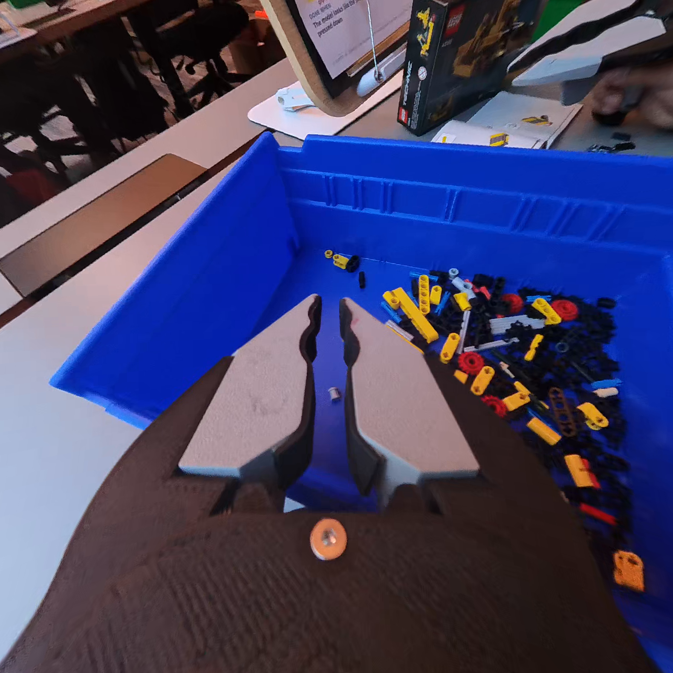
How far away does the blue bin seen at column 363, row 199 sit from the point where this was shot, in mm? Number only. 232
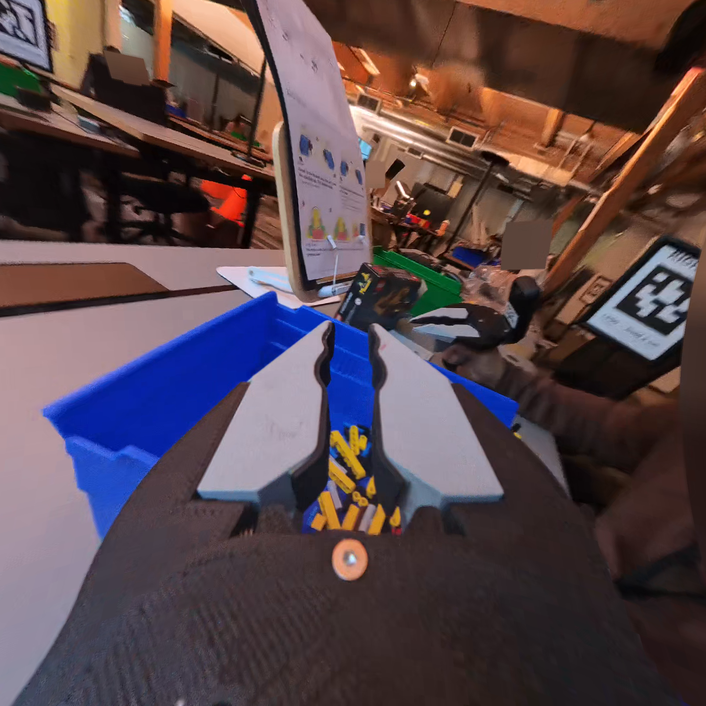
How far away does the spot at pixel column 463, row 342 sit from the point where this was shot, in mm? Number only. 455
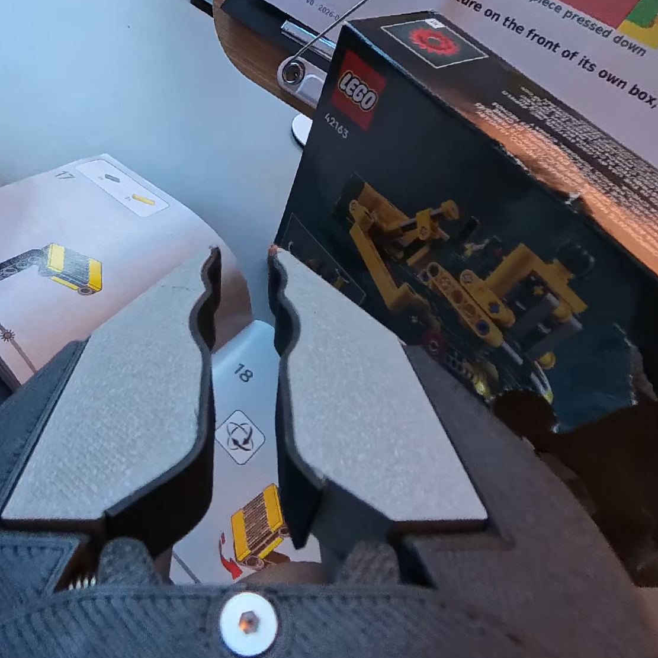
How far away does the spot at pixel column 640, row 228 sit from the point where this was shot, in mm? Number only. 132
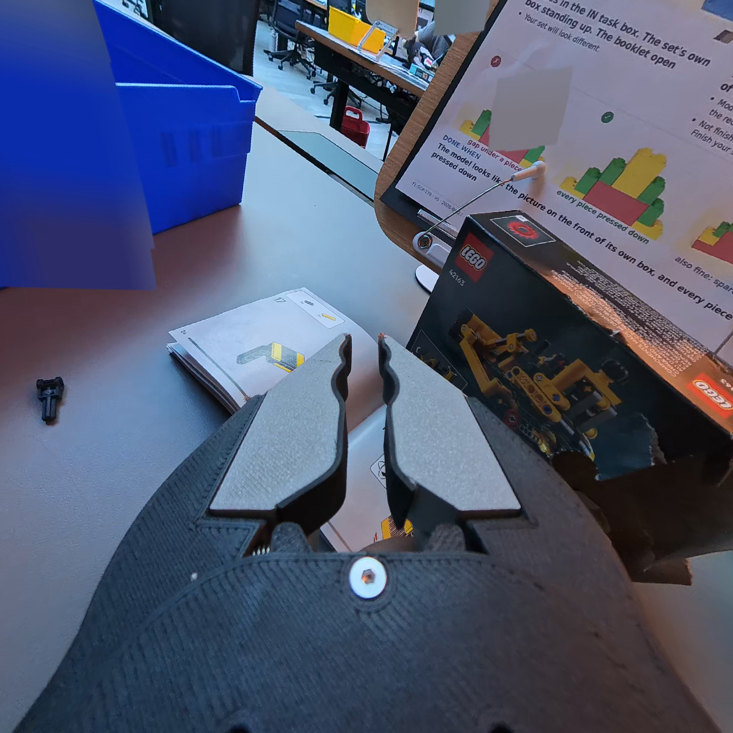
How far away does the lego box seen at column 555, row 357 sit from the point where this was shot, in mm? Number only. 148
